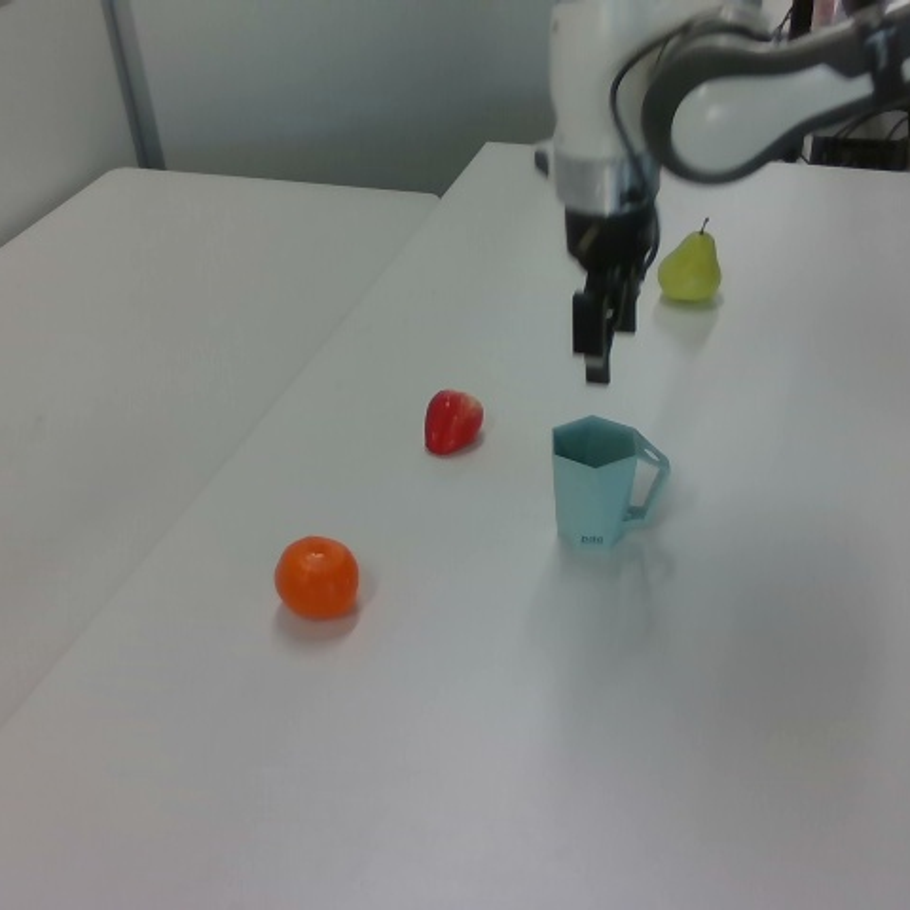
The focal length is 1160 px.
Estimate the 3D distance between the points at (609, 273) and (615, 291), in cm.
2.3
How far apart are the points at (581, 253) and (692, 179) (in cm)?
15.6
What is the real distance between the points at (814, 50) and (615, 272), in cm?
26.9
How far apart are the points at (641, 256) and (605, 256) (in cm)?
3.3
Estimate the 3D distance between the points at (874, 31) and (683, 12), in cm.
15.4
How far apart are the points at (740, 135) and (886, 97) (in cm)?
9.9
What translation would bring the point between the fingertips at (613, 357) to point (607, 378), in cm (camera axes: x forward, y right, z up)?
-4.4, -1.3, -2.2
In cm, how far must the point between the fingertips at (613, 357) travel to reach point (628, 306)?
5.3
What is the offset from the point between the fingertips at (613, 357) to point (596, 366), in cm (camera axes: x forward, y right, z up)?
-5.6, -2.4, -1.3
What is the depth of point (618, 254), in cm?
97.6
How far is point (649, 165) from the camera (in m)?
0.93
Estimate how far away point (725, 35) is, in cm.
81.7
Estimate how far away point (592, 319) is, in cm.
99.0
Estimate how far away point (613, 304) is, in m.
1.01
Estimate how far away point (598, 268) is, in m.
0.99
